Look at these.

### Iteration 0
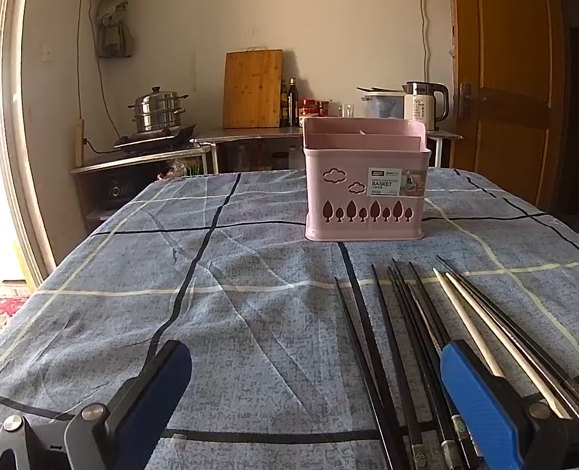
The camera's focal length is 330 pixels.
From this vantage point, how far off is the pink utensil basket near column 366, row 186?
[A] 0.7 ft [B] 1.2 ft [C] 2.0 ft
[B] 1.2 ft

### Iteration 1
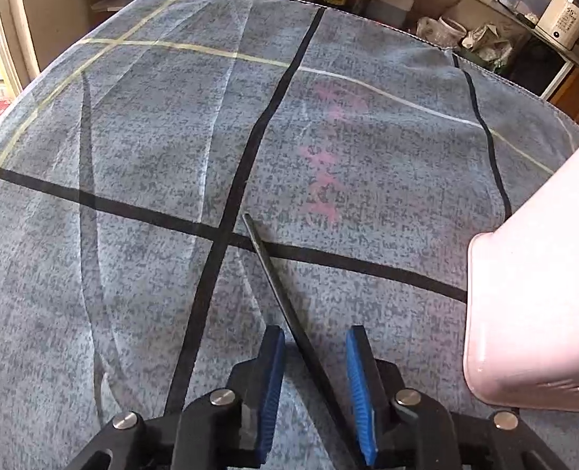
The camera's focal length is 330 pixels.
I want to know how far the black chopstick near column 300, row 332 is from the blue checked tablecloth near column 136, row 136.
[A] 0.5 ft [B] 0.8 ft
[A] 0.5 ft

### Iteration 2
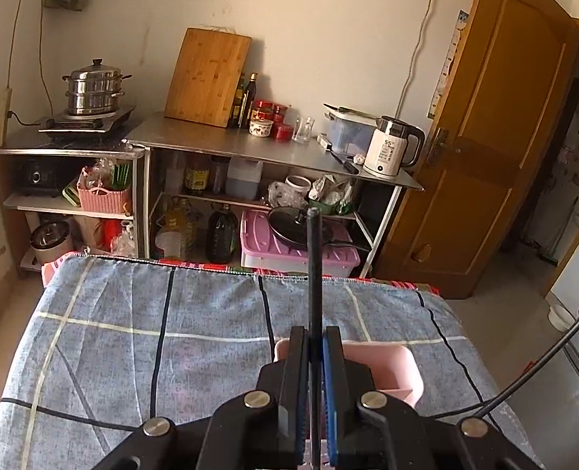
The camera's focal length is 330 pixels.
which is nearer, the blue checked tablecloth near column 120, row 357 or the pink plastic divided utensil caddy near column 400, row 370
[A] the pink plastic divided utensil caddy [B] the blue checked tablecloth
[A] the pink plastic divided utensil caddy

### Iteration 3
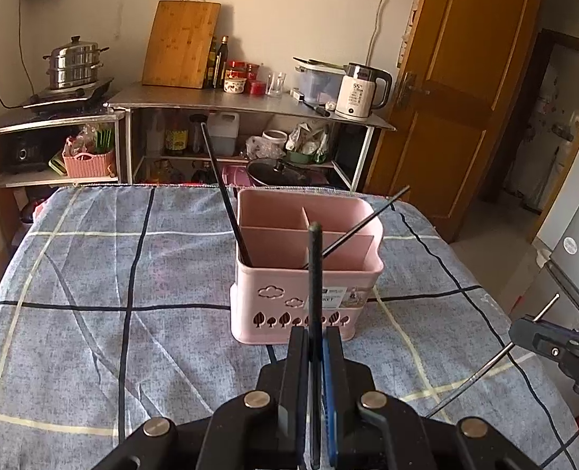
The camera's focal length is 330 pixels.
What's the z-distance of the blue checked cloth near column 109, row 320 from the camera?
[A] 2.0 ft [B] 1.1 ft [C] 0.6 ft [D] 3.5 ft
[B] 1.1 ft
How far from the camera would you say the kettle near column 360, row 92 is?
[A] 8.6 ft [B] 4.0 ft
[B] 4.0 ft
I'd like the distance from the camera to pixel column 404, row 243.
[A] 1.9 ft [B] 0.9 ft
[A] 1.9 ft
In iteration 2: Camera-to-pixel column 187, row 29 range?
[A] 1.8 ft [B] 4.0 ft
[B] 4.0 ft
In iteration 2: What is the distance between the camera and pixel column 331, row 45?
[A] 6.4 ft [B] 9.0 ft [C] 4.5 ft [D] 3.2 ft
[C] 4.5 ft
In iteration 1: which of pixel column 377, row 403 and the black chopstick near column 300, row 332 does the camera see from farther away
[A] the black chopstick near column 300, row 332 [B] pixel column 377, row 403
[A] the black chopstick near column 300, row 332
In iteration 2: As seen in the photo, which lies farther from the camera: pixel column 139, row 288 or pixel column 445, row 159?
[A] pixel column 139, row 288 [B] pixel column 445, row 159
[B] pixel column 445, row 159
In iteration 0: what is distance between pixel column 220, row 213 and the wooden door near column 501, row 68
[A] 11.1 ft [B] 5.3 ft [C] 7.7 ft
[B] 5.3 ft
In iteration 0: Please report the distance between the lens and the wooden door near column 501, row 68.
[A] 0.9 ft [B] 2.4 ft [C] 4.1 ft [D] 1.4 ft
[C] 4.1 ft
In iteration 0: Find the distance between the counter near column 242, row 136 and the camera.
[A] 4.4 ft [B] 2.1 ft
[A] 4.4 ft
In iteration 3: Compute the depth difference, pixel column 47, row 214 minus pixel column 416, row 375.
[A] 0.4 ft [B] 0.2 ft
[A] 0.4 ft
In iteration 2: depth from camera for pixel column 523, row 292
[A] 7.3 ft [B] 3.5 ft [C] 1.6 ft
[A] 7.3 ft
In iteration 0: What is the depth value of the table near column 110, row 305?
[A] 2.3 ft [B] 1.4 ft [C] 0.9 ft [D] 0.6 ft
[C] 0.9 ft
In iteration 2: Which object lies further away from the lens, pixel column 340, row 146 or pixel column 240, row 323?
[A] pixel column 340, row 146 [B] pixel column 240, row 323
[A] pixel column 340, row 146
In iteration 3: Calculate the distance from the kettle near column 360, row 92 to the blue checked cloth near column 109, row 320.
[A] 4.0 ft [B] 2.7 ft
[A] 4.0 ft
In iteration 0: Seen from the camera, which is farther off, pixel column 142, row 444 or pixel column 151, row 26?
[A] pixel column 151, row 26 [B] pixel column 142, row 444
[A] pixel column 151, row 26
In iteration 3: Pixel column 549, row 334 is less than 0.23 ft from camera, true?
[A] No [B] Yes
[A] No
